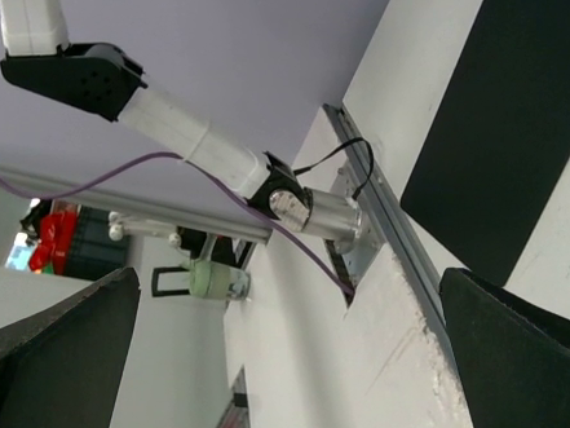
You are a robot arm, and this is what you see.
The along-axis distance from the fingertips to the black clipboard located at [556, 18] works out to 351mm.
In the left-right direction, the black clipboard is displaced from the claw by 247mm to the right.
